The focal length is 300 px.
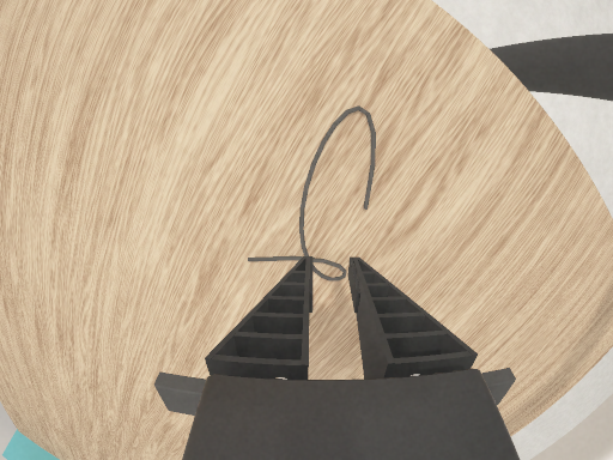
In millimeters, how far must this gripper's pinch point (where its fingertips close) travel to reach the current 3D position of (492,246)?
169

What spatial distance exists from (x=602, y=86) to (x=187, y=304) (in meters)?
0.528

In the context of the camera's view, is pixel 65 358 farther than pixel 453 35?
Yes

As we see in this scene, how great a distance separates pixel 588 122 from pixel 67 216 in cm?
158.5

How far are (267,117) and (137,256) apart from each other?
0.539ft

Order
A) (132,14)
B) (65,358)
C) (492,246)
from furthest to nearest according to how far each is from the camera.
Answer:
(65,358) → (492,246) → (132,14)

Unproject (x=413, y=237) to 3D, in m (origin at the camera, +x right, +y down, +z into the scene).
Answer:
(0.083, 0.006, 0.224)

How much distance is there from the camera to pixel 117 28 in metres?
0.157

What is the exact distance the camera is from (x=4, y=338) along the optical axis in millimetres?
320

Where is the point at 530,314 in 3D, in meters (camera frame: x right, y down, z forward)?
(0.251, 0.094, 0.262)

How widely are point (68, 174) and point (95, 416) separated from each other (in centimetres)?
47.4

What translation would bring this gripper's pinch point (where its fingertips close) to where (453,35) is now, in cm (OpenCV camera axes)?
(8.9, -15.2, 1.3)

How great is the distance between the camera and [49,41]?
15.3cm

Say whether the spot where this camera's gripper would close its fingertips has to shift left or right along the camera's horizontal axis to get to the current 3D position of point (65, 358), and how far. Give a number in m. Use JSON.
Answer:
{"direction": "left", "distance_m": 0.368}

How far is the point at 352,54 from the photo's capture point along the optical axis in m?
0.171

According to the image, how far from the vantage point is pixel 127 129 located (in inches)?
7.50

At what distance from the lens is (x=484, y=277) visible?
240 millimetres

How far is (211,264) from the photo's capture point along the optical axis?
9.32 inches

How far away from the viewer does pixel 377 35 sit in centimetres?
16.4

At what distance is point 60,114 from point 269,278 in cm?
23.3

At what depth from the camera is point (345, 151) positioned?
0.198 metres

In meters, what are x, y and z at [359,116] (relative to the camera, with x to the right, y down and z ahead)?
(0.035, -0.075, 0.188)

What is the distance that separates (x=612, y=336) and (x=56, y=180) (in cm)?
78.5

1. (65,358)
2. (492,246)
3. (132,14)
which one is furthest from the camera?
(65,358)

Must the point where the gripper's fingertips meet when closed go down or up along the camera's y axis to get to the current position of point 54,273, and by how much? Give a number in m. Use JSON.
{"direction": "down", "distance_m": 0.031}

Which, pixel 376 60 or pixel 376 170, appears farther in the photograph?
pixel 376 170

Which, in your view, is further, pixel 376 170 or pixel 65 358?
pixel 65 358
